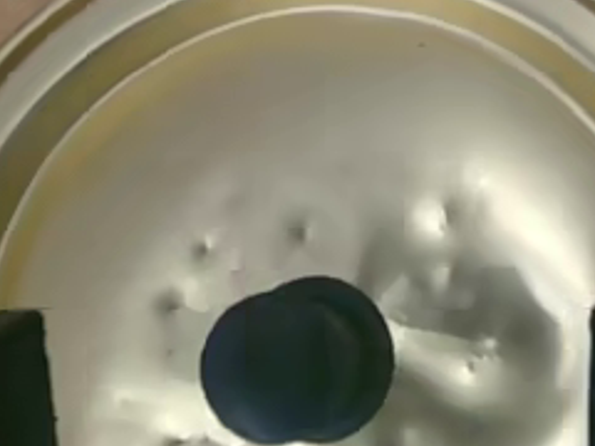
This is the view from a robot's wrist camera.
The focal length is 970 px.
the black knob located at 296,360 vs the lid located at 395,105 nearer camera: black knob
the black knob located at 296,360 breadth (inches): 1.3
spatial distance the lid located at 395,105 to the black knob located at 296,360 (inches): 2.2
